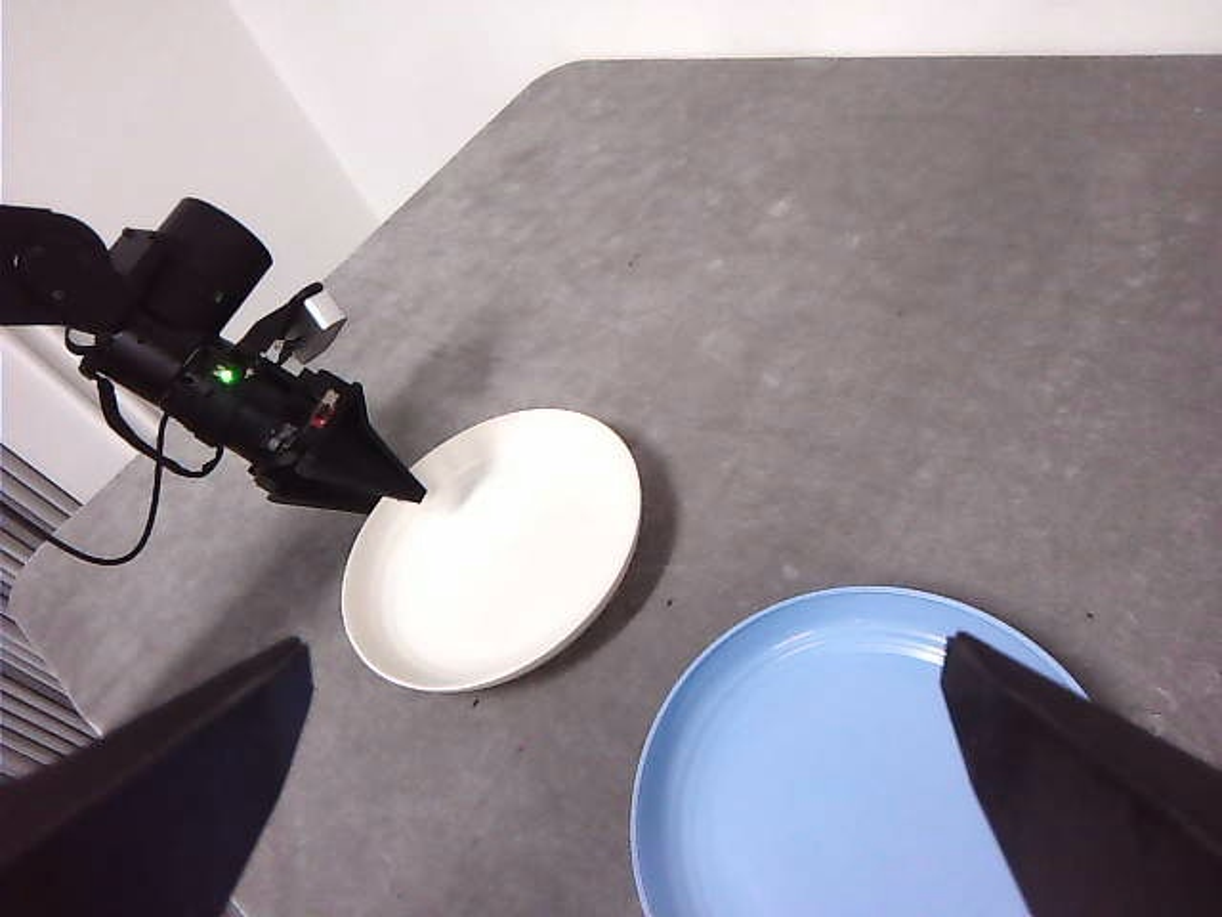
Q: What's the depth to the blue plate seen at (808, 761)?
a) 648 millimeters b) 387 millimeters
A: b) 387 millimeters
